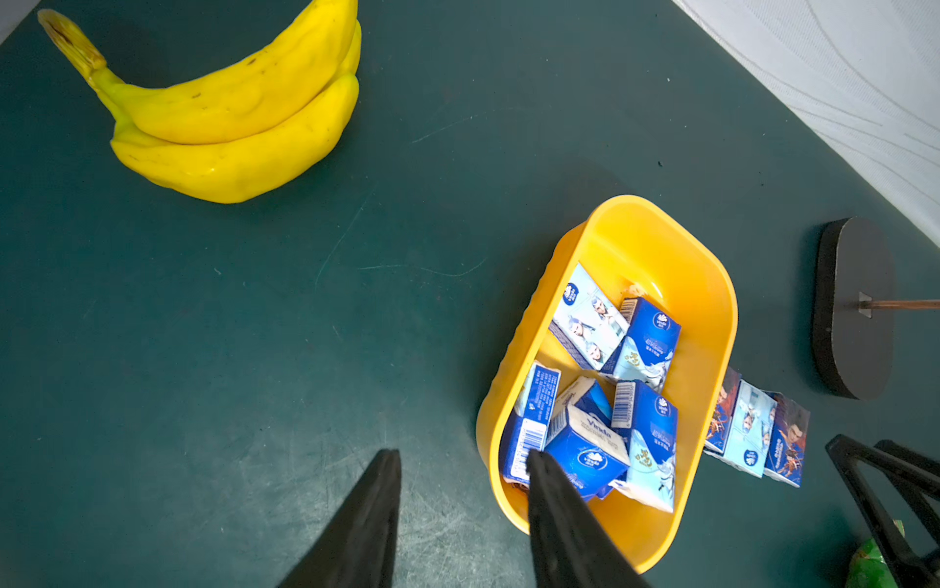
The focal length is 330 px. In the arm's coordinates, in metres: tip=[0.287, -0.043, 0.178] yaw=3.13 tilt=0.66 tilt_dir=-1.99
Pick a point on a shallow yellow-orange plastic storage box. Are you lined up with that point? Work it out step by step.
Shallow yellow-orange plastic storage box: at (631, 246)
Spot straight below the gripper: (402, 385)
Offset right in the image ≈ 0.206 m
Offset up in the image ≈ 0.111 m
Image right, in the arm's axes = (cos(yaw), sin(yaw)) = (cos(3.13), sin(3.13)) = (-1.000, 0.012)
Image up, in the arm's axes = (-sin(yaw), cos(yaw)) = (-0.012, -1.000)
Move = offset right * image right + offset up * image up = 0.206 * (-1.000, 0.012) + 0.111 * (-0.012, -1.000) = (-0.207, -0.109) m
New position = tip + move = (0.287, -0.043) + (-0.207, -0.109) = (0.080, -0.152) m
Distance to move = sqrt((-0.207)^2 + (-0.109)^2) = 0.234 m
Lined up (within 0.02 m)? 0.234 >= 0.02, so no
